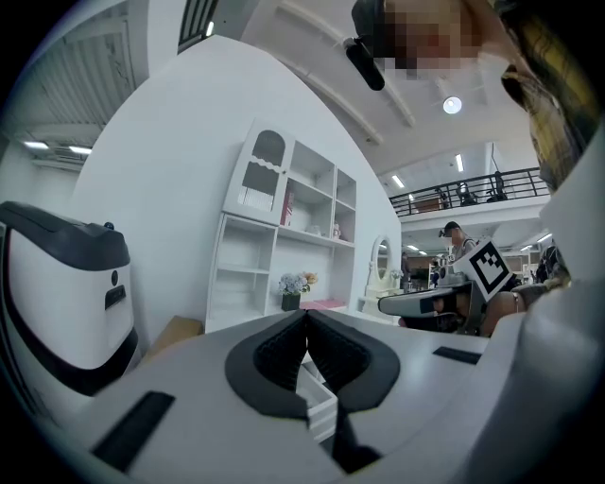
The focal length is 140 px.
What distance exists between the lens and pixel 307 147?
92.3 cm

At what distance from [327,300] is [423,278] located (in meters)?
7.50

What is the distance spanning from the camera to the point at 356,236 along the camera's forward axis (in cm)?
114.4

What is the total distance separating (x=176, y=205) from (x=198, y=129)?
0.57 meters

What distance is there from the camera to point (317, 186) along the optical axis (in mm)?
1209

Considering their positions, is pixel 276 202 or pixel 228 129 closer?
pixel 276 202

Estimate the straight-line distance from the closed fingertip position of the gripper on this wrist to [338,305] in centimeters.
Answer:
107.7

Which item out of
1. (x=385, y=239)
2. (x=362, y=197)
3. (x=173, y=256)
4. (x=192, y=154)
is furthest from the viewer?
(x=385, y=239)

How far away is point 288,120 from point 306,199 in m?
0.84

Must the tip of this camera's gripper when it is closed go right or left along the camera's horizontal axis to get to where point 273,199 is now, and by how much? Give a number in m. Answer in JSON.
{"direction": "left", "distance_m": 0.163}

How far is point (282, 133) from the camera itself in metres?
0.79

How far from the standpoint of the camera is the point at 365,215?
1.70 metres

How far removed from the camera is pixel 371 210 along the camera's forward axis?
5.908 feet

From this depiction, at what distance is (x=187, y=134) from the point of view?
66.3 cm

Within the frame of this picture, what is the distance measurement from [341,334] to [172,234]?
3.114ft

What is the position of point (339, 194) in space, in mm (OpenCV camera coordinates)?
(364, -452, 1336)

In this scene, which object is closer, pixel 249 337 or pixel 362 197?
pixel 249 337

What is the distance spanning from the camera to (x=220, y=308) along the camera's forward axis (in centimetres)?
67.1

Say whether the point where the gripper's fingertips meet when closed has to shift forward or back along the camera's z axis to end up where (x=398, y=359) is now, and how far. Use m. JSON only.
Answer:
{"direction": "back", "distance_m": 0.069}

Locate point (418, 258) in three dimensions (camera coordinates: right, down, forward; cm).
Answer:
(592.7, 93.6, 611.8)

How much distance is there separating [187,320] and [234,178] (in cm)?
78.2

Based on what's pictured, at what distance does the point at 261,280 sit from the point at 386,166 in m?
5.85

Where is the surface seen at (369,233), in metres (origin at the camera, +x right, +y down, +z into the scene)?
(0.844, -0.081, 1.714)

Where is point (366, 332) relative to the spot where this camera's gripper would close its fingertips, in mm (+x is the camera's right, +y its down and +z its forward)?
(23, -8, -50)

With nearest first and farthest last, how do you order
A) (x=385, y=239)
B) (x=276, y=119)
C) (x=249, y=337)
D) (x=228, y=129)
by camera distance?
(x=249, y=337) → (x=228, y=129) → (x=276, y=119) → (x=385, y=239)

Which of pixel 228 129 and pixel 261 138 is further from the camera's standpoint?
pixel 228 129

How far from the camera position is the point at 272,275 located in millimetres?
974
